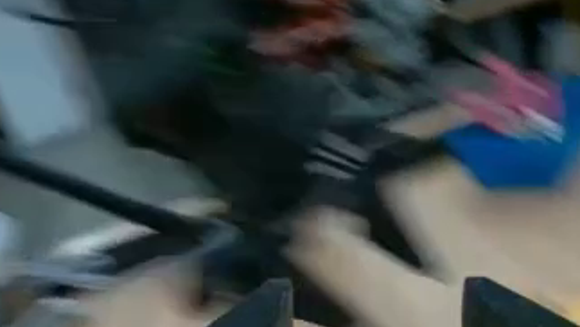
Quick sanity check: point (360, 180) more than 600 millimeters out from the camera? nope
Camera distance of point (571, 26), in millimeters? 2714 millimeters from the camera.
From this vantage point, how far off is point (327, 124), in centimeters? 33.7 centimeters or so.
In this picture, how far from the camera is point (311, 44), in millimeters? The camera is 2440 millimeters from point (311, 44).
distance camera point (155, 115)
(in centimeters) Roughly 32.8 centimeters from the viewpoint.
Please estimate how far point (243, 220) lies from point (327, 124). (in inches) It's about 3.0 inches.
